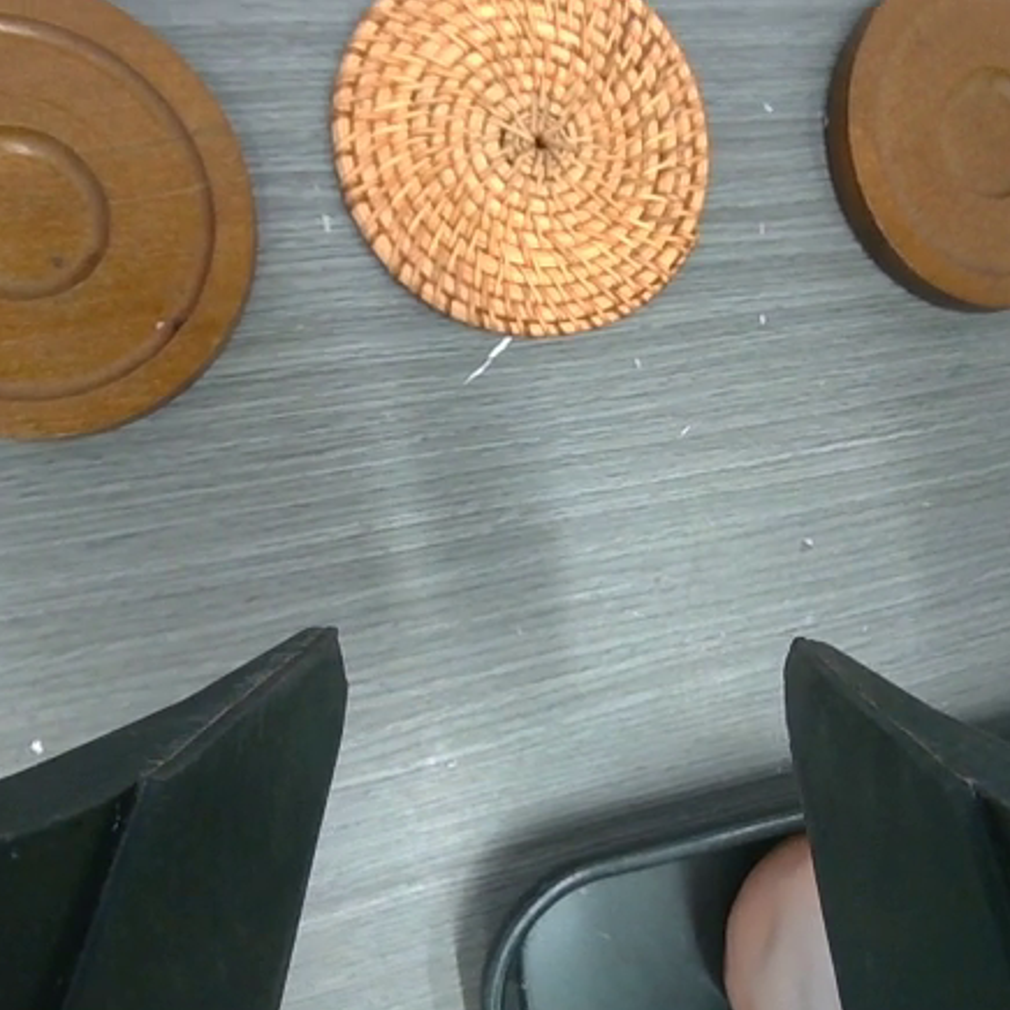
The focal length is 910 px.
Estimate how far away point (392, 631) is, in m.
0.253
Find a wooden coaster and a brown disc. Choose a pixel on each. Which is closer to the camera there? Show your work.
Wooden coaster: at (983, 103), depth ≈ 28.4 cm
Brown disc: at (520, 133), depth ≈ 24.8 cm
Comparison: 24.8 < 28.4
Closer: brown disc
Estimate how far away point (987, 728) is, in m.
0.309
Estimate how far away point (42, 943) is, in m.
0.065
